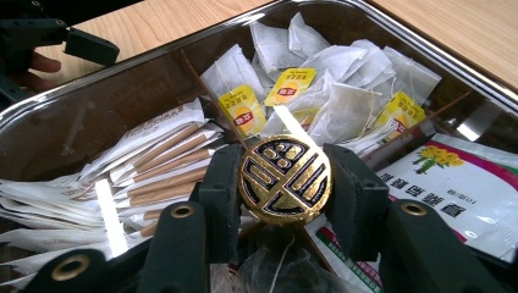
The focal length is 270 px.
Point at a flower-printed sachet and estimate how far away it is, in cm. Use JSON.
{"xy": [453, 183], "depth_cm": 12.6}
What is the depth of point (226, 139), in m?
0.161
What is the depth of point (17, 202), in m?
0.131
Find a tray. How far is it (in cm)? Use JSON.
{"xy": [124, 79], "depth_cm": 16.7}
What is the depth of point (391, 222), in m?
0.067
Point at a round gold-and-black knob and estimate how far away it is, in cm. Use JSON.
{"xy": [284, 177], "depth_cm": 8.7}
